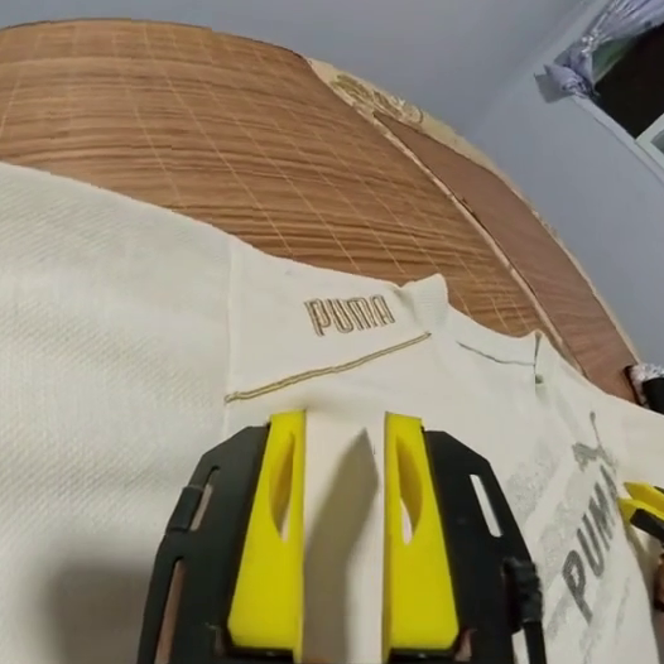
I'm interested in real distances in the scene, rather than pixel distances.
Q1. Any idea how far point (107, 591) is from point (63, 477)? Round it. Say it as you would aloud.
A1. five centimetres

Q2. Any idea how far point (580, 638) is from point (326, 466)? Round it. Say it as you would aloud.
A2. thirty centimetres

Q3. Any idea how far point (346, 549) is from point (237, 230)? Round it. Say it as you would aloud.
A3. twenty-four centimetres

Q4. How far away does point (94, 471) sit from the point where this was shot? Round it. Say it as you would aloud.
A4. twelve centimetres

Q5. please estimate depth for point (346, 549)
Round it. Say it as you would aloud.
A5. sixteen centimetres

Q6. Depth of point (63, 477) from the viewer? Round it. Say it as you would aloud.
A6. eleven centimetres

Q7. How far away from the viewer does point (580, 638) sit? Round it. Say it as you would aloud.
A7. nineteen centimetres

